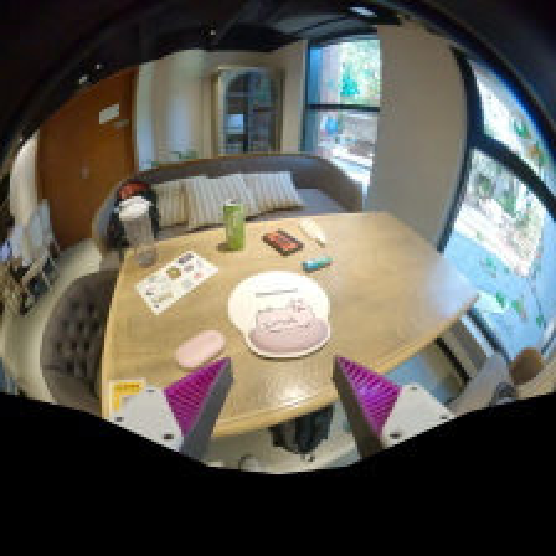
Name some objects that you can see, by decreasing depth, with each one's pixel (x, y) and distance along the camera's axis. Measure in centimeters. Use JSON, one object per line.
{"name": "striped pillow", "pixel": [274, 189], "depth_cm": 144.0}
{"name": "striped pillow", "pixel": [170, 194], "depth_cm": 132.4}
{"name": "striped pillow", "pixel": [204, 197], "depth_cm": 127.5}
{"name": "black backpack", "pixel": [117, 239], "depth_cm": 104.2}
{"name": "white plastic object", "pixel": [309, 227], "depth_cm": 75.1}
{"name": "black backpack", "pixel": [304, 435], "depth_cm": 66.6}
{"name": "blue cylindrical tube", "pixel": [313, 264], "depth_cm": 58.7}
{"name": "green drink can", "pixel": [232, 209], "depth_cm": 56.7}
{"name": "white sticker sheet", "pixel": [184, 274], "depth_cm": 56.3}
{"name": "pink mouse", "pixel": [296, 313], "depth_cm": 47.3}
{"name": "white cat mouse pad", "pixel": [279, 313], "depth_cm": 47.2}
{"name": "white plastic object", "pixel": [135, 207], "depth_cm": 46.8}
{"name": "clear plastic bottle", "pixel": [132, 212], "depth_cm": 46.4}
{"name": "yellow card", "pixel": [120, 390], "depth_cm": 29.5}
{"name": "white plastic object", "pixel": [147, 413], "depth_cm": 7.1}
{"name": "white plastic object", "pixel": [415, 410], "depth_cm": 6.9}

